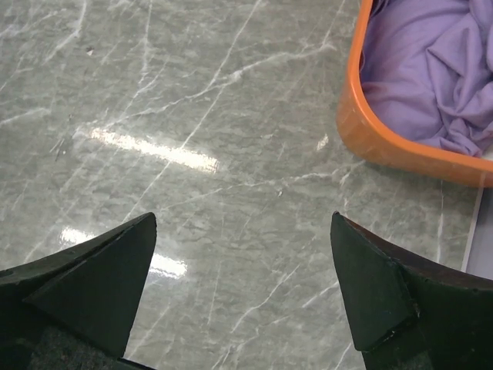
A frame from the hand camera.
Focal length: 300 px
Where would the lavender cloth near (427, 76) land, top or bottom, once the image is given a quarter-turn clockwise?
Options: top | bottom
bottom
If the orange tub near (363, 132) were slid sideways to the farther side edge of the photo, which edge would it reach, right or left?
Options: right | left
left
